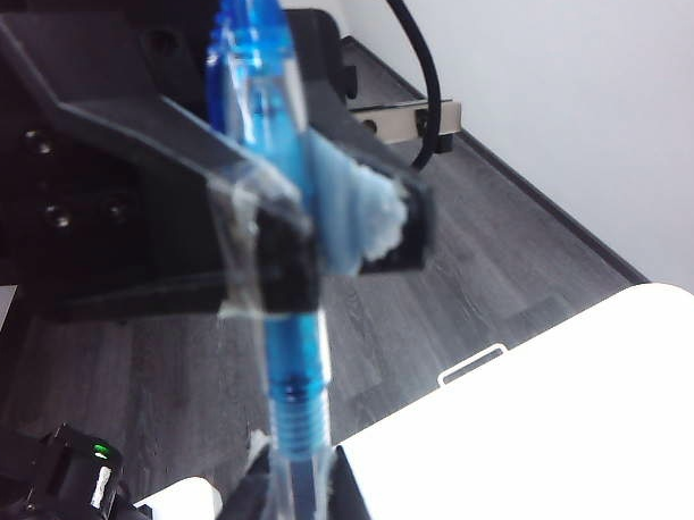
In this image, the depth of pixel column 170, row 374 is roughly 5.8 ft.
The image puts pixel column 376, row 310 at a depth of 5.5 ft.
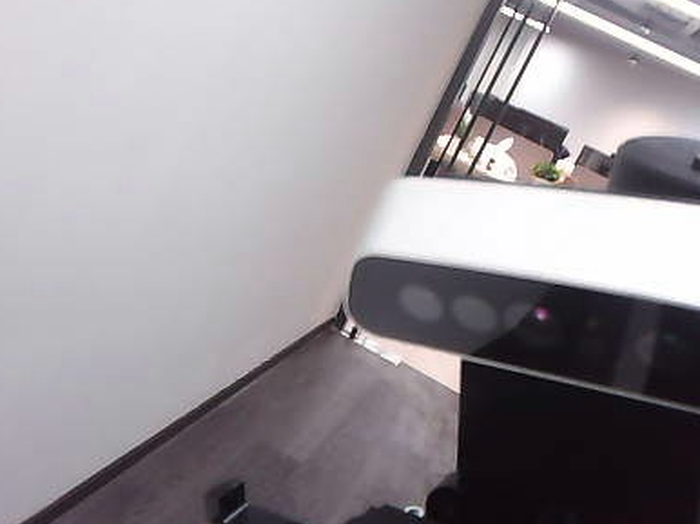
In this image, the depth of pixel column 127, row 4 is roughly 3.6 ft.
The image puts pixel column 37, row 289 at a depth of 4.0 ft.
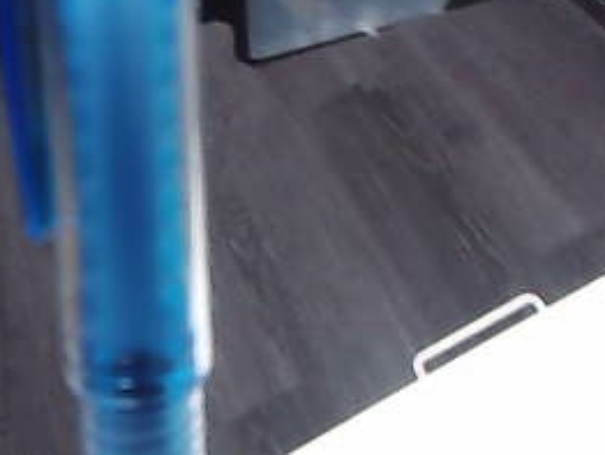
In this image, the depth of pixel column 444, row 102 is roughly 5.9 ft.
The image puts the upright pen at column 114, row 95 at a depth of 0.3 ft.
